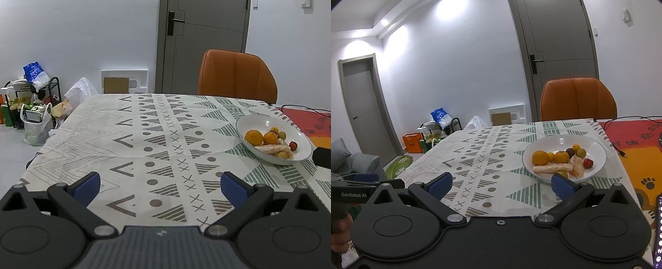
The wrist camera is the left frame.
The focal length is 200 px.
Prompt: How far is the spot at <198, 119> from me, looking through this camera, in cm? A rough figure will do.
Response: 53

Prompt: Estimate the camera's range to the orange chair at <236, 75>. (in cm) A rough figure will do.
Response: 96

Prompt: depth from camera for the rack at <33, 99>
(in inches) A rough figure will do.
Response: 65

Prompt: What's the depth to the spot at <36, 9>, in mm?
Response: 1331

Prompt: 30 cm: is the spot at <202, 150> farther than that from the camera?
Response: yep

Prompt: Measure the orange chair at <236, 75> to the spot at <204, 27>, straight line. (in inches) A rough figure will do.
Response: 39

